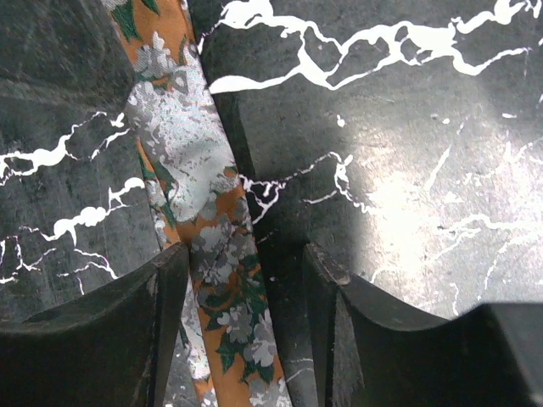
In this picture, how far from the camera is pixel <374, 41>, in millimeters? Maybe 142 mm.
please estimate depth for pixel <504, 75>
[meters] Close to 0.137 m.
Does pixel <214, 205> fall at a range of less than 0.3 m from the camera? Yes
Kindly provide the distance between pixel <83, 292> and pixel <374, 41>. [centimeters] 16.8 cm or so.
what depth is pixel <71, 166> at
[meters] 0.165 m from the camera.
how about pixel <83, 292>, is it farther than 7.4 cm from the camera Yes
